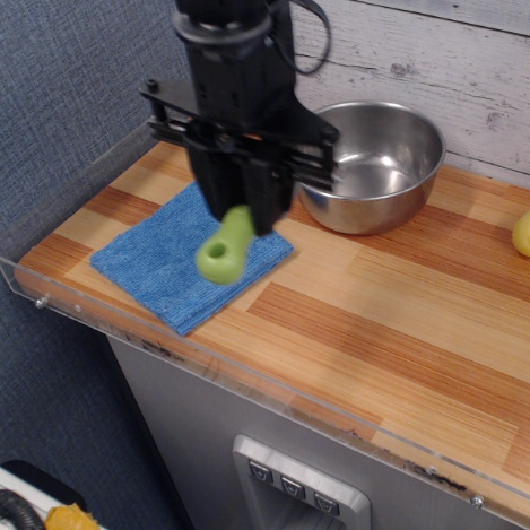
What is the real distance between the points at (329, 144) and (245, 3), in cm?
6.9
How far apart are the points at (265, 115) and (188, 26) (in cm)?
5.2
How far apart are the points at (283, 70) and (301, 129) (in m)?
0.036
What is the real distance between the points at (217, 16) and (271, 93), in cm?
5.0
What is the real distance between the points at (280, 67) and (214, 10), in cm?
5.1
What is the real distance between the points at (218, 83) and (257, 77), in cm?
1.7
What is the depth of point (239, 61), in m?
0.286
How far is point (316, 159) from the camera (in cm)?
32.0
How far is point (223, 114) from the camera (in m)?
0.311
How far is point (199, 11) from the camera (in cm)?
27.6
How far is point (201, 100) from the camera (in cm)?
31.0
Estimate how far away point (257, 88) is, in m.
0.304
